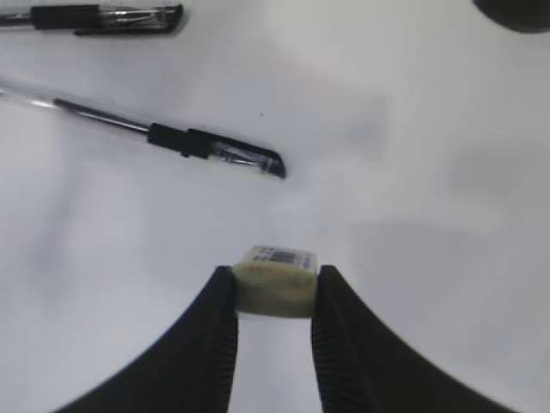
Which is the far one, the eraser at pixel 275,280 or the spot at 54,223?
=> the spot at 54,223
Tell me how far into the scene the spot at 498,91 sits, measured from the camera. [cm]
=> 22.7 centimeters
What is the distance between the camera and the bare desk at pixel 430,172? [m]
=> 0.222 meters
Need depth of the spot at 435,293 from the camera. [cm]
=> 22.1 centimeters
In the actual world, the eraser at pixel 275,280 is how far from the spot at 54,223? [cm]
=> 14.4 centimeters
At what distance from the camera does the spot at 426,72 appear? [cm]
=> 22.3 centimeters
